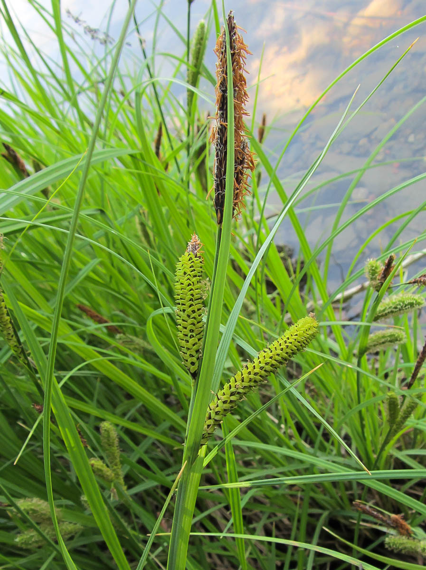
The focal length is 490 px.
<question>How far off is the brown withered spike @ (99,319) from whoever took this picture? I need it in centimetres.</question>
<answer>22 cm</answer>
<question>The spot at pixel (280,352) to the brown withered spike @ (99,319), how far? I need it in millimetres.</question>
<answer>130 mm</answer>
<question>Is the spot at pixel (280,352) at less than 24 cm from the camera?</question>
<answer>yes</answer>
